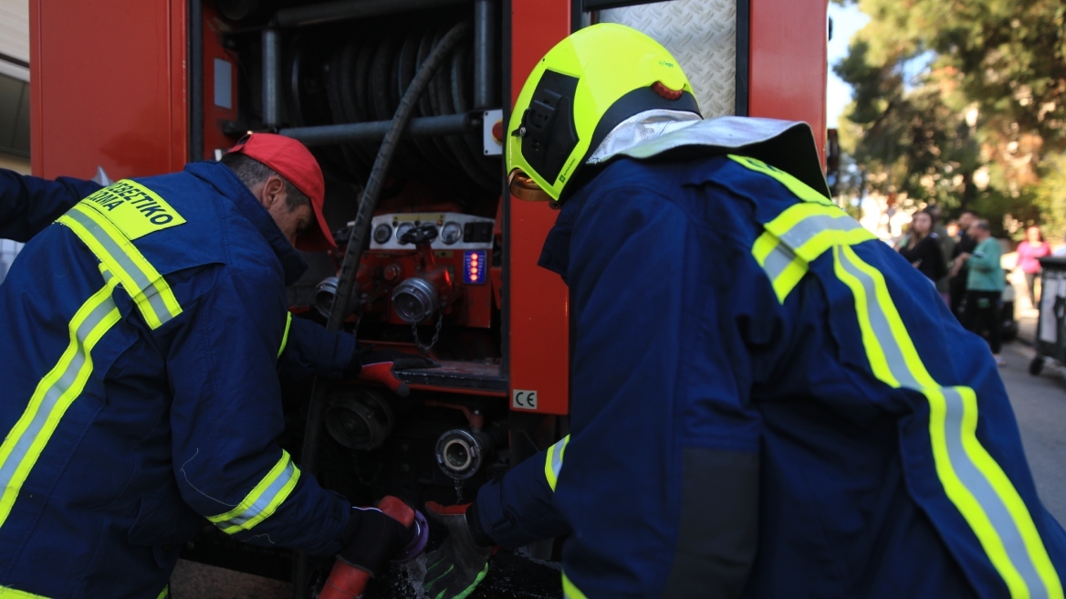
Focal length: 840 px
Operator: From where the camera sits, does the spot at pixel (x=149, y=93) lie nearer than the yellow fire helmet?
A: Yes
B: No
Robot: B
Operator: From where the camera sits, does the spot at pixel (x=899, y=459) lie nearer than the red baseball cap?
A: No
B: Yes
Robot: B
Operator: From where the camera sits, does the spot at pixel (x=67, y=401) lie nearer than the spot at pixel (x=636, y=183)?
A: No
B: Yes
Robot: A
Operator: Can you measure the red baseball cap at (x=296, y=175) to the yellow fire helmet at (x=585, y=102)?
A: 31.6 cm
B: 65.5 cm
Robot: B
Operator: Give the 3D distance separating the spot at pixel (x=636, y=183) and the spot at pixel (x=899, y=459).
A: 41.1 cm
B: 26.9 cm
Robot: A
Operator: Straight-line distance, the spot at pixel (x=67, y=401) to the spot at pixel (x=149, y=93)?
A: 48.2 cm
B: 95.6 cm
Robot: B
